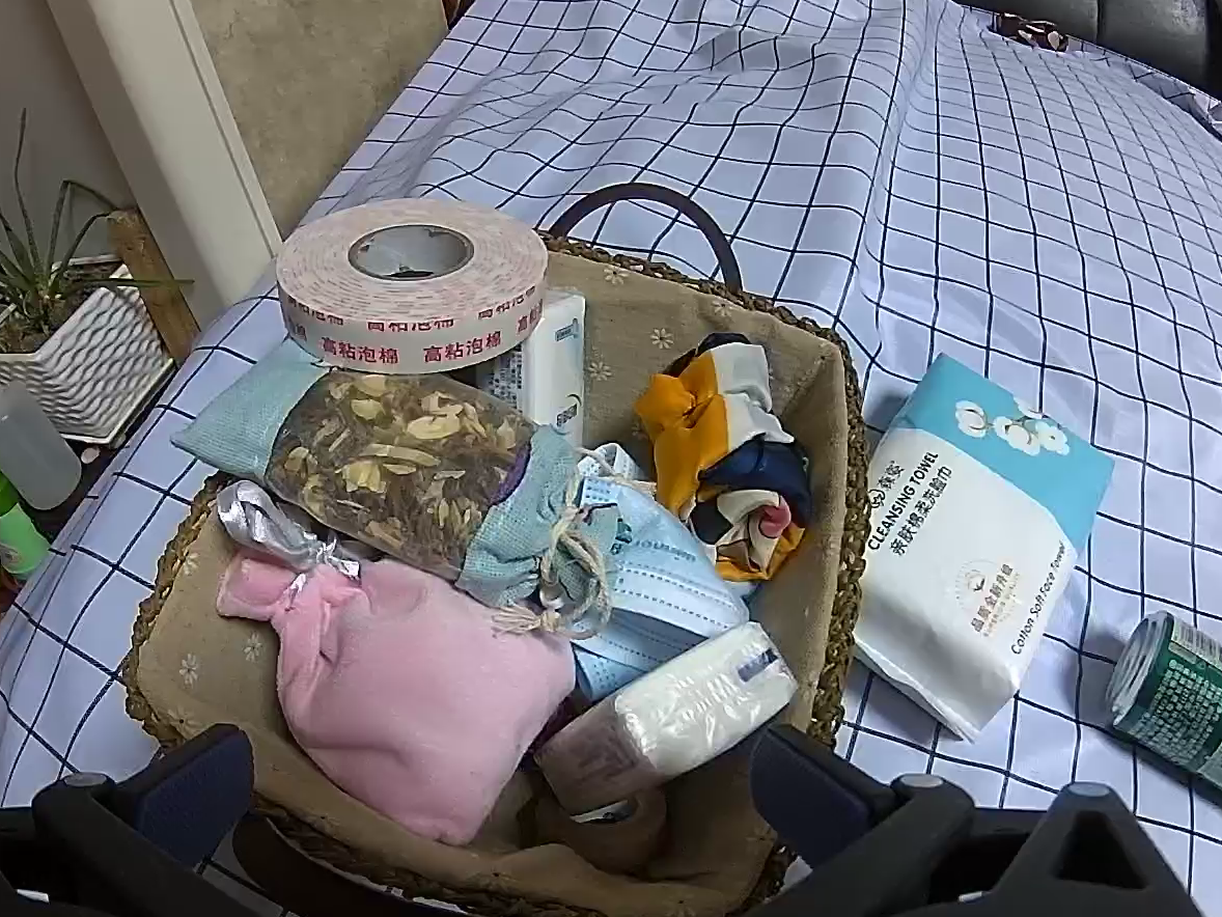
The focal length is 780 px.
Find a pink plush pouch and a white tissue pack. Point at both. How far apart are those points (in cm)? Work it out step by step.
Pink plush pouch: at (415, 706), depth ≈ 19.6 cm
White tissue pack: at (681, 716), depth ≈ 18.6 cm
Difference in the image plane ≈ 6.7 cm
Depth difference = 19.6 - 18.6 = 1.0 cm
Total distance = √(difference in the image plane² + depth difference²) = √(6.7² + 1.0²) = 6.8 cm
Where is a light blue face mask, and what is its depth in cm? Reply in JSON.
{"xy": [668, 599], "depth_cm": 22.3}
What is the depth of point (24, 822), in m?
0.08
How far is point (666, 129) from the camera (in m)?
0.45
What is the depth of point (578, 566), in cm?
21.3
